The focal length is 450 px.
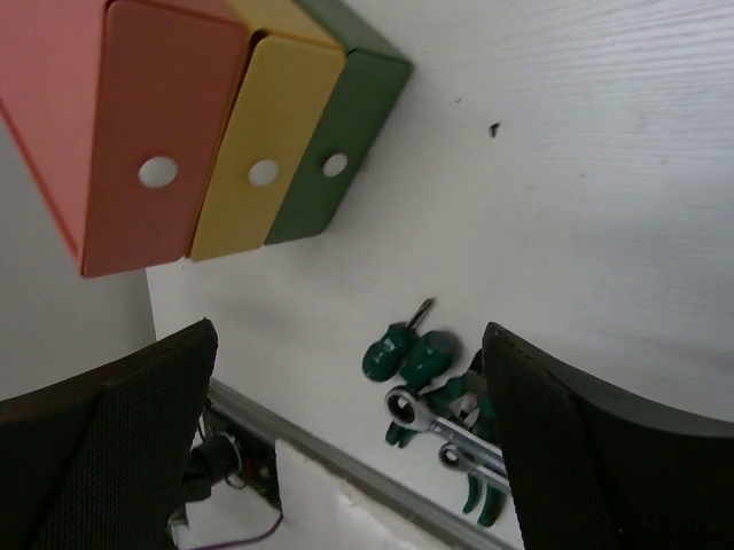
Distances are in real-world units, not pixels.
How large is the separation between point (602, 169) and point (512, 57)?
0.10 metres

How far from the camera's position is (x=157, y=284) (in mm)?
789

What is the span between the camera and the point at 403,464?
44.8 centimetres

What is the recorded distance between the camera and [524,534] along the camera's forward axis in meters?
0.11

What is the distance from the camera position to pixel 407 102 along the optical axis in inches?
14.10

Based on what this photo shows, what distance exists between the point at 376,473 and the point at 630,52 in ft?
1.41

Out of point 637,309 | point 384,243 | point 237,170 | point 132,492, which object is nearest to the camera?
point 132,492

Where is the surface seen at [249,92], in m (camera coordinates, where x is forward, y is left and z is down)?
(0.271, 0.072, -0.115)

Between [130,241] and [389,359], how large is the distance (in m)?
0.22

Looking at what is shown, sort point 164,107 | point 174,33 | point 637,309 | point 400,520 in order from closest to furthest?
point 174,33 → point 164,107 → point 637,309 → point 400,520

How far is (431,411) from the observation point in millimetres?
372

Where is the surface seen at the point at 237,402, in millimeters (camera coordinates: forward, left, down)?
(668, 193, 180)

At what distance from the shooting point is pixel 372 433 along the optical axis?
1.548 ft

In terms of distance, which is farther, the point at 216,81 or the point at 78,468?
the point at 216,81

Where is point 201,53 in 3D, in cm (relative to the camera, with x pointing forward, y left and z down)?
(23.8, 8.9, -12.3)

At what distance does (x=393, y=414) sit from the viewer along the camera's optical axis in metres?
0.39

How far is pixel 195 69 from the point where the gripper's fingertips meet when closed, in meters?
0.18

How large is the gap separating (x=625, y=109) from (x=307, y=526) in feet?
1.94

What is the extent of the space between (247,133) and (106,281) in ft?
2.17

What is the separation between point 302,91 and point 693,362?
0.962 feet

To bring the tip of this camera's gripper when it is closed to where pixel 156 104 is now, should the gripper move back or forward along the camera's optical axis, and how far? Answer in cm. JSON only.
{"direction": "forward", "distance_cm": 9.6}

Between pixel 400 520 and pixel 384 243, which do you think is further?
pixel 400 520

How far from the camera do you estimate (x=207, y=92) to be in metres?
0.26

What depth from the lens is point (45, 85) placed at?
27.8cm

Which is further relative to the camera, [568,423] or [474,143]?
[474,143]

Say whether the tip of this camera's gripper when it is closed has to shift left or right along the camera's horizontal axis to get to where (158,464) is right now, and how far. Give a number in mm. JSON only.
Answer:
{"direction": "left", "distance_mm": 45}

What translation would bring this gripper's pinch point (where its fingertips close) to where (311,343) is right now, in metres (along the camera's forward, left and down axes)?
(0.364, 0.058, 0.053)
